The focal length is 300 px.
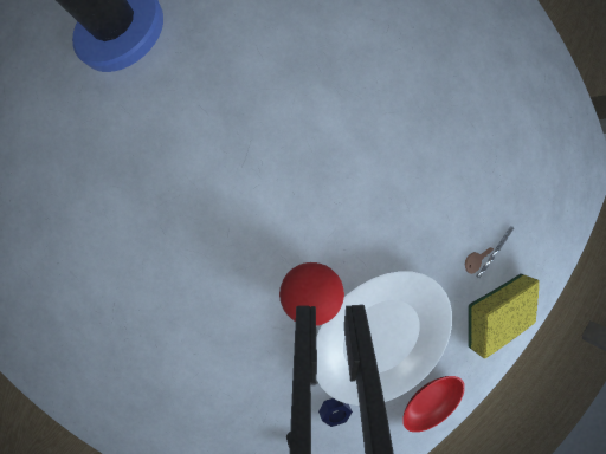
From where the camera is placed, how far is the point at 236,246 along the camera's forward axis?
254mm

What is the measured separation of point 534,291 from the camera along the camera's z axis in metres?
0.303

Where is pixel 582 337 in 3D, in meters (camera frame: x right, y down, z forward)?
(2.195, 0.868, 1.463)

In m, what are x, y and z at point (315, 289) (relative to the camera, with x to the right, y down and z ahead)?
(0.009, 0.047, 0.220)

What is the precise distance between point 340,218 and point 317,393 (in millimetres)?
197

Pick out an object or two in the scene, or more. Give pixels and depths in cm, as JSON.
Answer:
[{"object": "plate", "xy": [397, 332], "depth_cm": 29.9}, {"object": "ball", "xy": [313, 291], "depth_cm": 22.0}, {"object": "sponge", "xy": [502, 315], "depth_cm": 29.3}, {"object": "bowl", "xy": [433, 403], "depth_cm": 33.6}, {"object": "nut", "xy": [336, 416], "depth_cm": 29.9}, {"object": "key", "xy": [476, 260], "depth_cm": 30.8}]

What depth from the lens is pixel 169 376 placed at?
0.852 feet

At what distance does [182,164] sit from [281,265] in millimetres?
124

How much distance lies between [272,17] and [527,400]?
2.437 meters

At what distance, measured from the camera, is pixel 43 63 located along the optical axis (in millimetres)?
184

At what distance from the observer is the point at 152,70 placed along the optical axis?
214mm

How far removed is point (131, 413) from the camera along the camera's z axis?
0.257 metres

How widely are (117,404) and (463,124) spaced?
0.507 m

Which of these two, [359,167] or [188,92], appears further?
[359,167]

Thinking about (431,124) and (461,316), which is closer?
(431,124)

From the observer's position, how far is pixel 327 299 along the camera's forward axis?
0.221 metres

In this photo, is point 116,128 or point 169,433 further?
point 169,433

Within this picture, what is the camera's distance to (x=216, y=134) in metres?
0.236
